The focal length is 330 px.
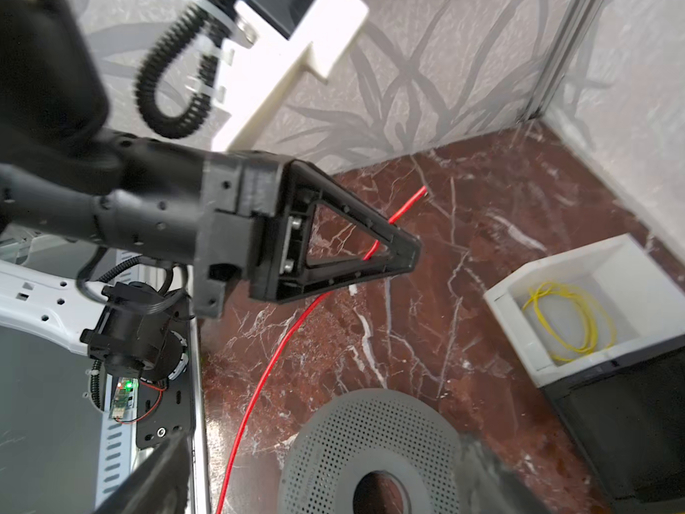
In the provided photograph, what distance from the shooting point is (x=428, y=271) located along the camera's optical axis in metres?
0.53

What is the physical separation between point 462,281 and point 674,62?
0.41m

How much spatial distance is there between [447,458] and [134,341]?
1.098 feet

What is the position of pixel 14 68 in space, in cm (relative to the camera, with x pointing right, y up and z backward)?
(-10.3, 5.5, -9.7)

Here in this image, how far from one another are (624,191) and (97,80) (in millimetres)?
753

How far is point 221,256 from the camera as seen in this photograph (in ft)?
0.42

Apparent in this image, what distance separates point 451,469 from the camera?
0.34m

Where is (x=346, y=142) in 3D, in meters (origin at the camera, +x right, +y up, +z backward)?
(0.005, 0.215, -0.675)

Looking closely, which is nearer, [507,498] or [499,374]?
[507,498]

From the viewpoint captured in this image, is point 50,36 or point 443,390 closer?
point 50,36

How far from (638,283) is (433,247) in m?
0.25

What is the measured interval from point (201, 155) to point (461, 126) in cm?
69.4

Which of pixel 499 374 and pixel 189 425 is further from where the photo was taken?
pixel 499 374

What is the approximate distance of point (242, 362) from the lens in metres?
0.46

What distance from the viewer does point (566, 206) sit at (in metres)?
0.59

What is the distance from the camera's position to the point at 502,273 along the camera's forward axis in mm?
522

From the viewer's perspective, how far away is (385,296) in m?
0.51

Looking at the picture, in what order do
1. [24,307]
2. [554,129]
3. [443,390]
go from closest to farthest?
[24,307], [443,390], [554,129]

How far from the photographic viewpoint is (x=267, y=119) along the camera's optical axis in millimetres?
156

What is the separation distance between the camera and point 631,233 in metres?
0.56

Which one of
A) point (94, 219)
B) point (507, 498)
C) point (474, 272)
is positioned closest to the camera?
point (507, 498)

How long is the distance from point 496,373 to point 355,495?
23.0 centimetres

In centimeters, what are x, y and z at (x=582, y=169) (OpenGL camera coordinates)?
(42.2, 14.6, -62.8)
